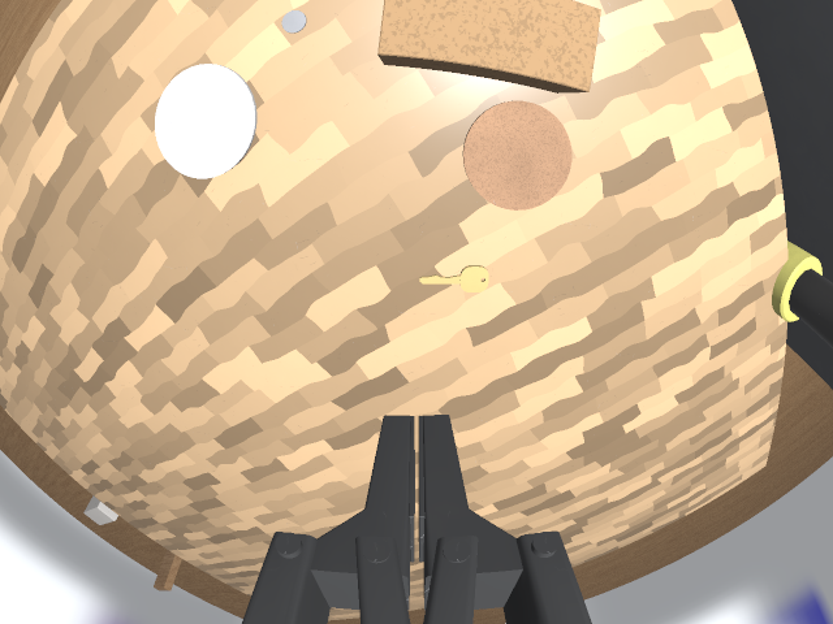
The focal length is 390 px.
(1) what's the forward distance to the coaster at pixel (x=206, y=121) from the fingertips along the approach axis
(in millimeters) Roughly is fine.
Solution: 223 mm
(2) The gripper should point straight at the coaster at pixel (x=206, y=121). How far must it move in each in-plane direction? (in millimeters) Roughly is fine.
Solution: 163 mm left, 89 mm up
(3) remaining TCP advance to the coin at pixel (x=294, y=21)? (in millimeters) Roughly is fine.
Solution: 223 mm
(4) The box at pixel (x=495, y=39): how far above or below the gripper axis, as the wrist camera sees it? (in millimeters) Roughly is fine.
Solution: 127 mm up
